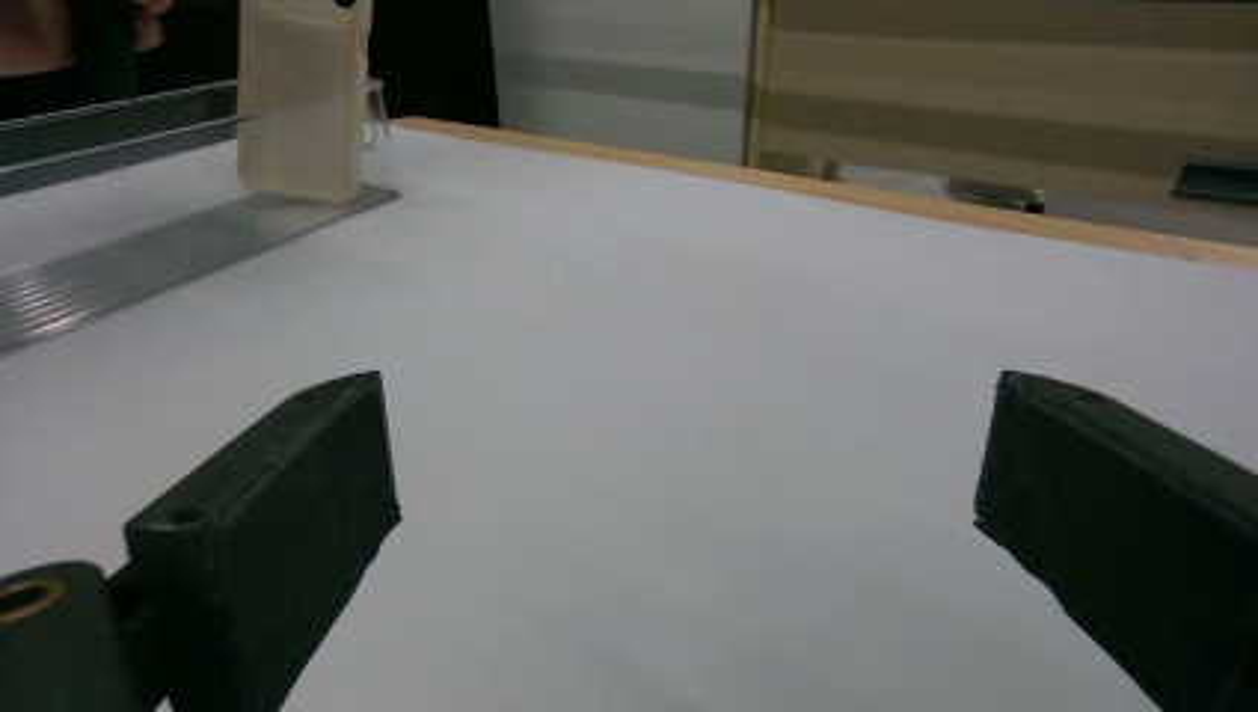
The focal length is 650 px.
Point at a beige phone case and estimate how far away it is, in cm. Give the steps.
Location: (304, 37)
Edge pixels: (242, 98), (363, 101)
Size in pixels = √((363 - 242)² + (101 - 98)²) = 121 px
Physical size ≈ 7.0 cm
Distance from the camera = focal length × physical size / size in pixels = 650 × 7.0 / 121 = 37.6 cm
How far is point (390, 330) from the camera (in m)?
0.291
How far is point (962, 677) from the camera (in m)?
0.153
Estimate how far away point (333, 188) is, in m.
0.400
